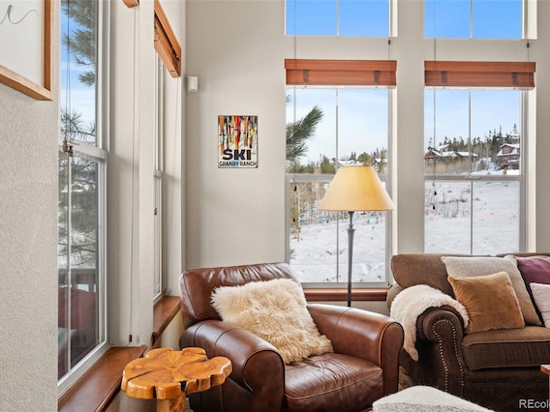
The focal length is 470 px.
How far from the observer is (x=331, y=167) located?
390 cm

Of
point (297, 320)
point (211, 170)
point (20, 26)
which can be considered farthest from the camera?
point (211, 170)

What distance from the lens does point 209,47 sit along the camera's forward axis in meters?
3.74

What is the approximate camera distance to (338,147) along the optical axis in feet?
12.8

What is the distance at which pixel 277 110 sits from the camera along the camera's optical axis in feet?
12.3

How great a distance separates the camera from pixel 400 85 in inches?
150

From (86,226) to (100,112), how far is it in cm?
53

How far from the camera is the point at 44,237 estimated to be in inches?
42.5

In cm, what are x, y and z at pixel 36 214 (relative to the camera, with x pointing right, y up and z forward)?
(-53, -2, 104)

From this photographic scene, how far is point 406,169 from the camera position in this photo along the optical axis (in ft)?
12.5

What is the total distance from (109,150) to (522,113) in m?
3.43

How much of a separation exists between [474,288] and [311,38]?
2.28m

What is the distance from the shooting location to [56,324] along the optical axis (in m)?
1.14

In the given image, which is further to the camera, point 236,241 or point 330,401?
point 236,241

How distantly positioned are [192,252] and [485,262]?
7.10 feet

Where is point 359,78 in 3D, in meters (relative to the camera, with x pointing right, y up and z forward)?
(0.68, 1.03, 3.78)

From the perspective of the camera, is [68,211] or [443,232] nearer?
[68,211]

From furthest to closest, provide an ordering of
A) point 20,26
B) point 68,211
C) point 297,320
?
point 297,320 → point 68,211 → point 20,26

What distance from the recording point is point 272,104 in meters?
3.75

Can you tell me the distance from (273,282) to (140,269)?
2.80ft

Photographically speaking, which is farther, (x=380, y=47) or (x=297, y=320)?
(x=380, y=47)

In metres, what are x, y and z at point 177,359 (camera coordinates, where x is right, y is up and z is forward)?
(-0.38, -0.59, 1.80)

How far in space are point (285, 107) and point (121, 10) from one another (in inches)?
71.4
